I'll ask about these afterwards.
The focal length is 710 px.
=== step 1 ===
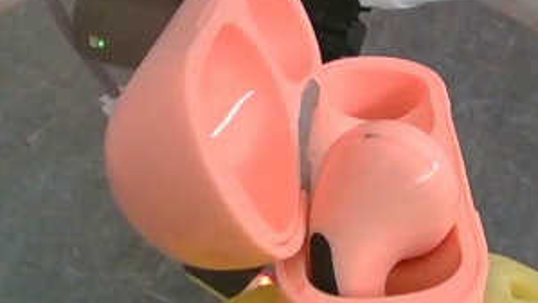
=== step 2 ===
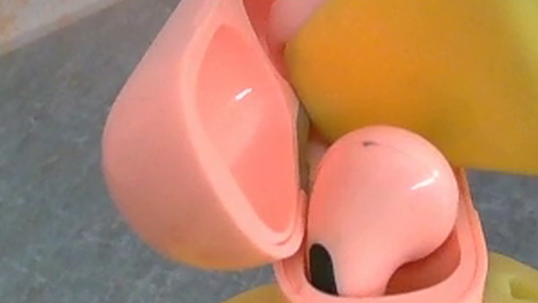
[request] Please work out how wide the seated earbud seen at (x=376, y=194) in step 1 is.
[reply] 0.6 inches.
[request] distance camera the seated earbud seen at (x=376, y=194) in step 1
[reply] 2.6 inches.
